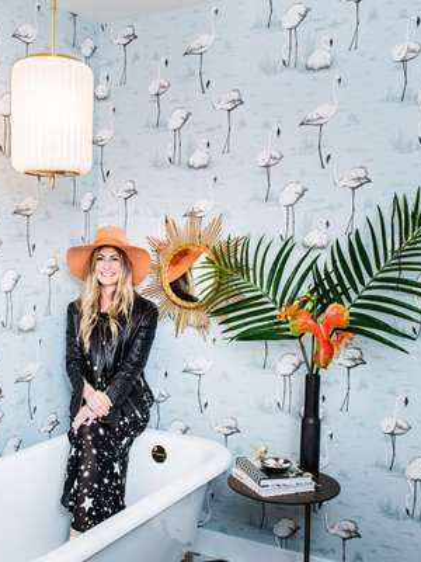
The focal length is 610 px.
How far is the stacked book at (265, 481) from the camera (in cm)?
236.5
